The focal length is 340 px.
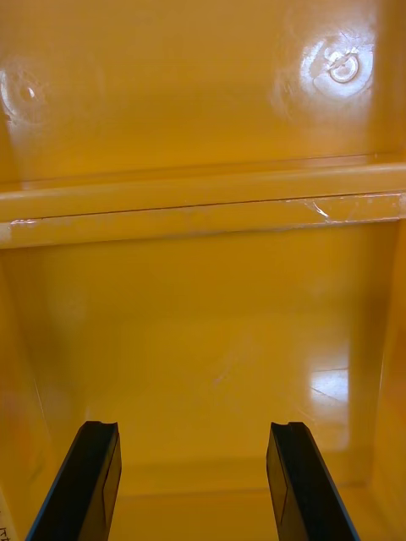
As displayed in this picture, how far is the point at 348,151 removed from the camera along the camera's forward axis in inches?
9.21

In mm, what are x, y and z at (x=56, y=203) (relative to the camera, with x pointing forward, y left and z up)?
(179, 75, 36)

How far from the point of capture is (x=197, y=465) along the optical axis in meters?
0.315

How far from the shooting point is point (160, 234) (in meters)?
0.185

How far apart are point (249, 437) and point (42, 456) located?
186 millimetres

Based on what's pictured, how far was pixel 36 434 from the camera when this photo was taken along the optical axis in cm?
28.6

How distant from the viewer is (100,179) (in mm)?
205

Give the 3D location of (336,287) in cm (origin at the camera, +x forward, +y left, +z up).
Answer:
(26.4, -11.1, -1.4)

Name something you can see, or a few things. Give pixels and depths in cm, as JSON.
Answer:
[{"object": "bin wall", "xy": [204, 206], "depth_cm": 18.0}, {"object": "bare orange bin floor", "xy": [204, 338], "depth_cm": 27.5}]

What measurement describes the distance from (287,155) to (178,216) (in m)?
0.104

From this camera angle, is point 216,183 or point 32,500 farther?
point 32,500

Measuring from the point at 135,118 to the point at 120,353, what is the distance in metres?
0.182

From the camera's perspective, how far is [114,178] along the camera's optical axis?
0.203 meters

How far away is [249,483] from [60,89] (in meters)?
0.372

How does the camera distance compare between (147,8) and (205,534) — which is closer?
(147,8)

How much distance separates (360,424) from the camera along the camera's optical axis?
0.304 meters

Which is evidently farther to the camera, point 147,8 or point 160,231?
point 147,8

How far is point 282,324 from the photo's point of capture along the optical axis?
27.3 centimetres
